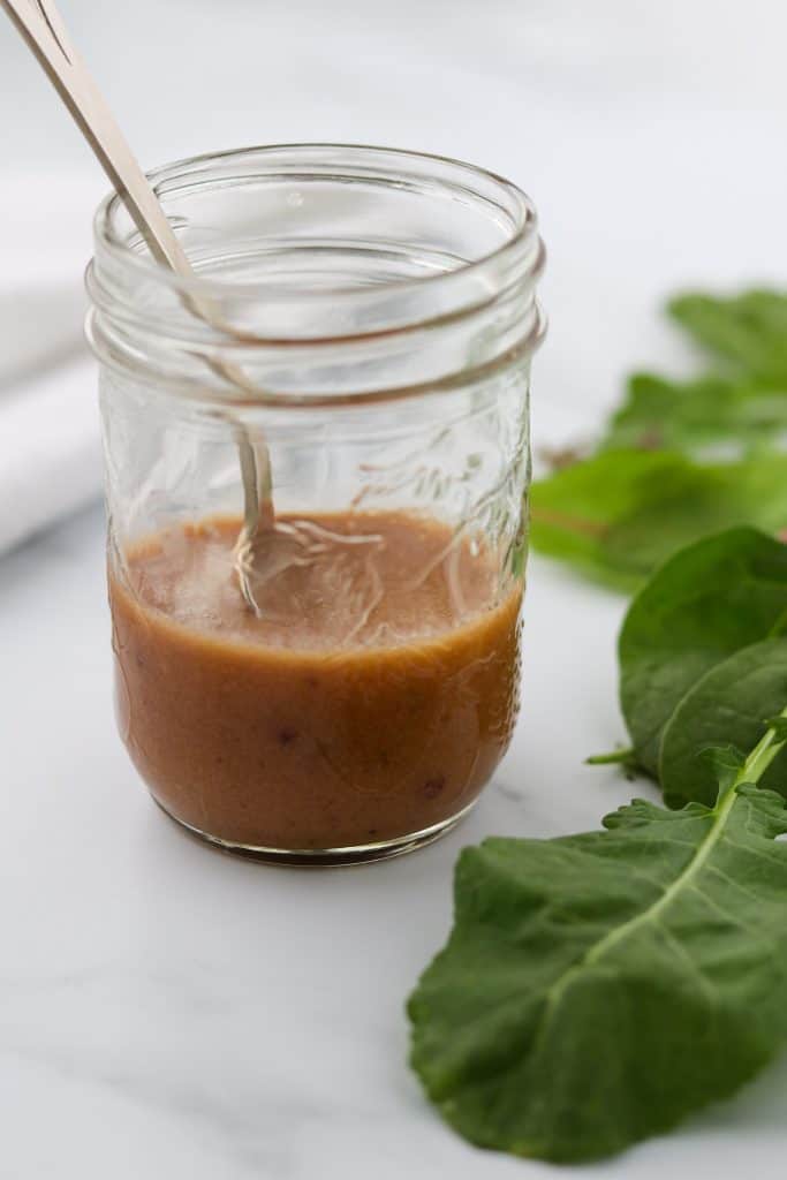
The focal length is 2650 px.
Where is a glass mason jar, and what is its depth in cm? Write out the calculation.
Position in the image: (317, 493)
Endpoints: (311, 859), (324, 145)
Size in pixels = √((324 - 311)² + (859 - 145)²) = 714 px
True size ≈ 11.6 cm
Depth = focal length × true size / size in pixels = 2650 × 11.6 / 714 = 43.1 cm
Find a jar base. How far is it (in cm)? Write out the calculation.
Position in the image: (326, 853)
Endpoints: (175, 823), (473, 808)
Size in pixels = √((473 - 175)² + (823 - 808)²) = 298 px
True size ≈ 4.9 cm
Depth = focal length × true size / size in pixels = 2650 × 4.9 / 298 = 43.6 cm
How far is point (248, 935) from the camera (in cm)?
42.6
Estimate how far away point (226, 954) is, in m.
0.42
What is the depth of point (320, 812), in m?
0.43
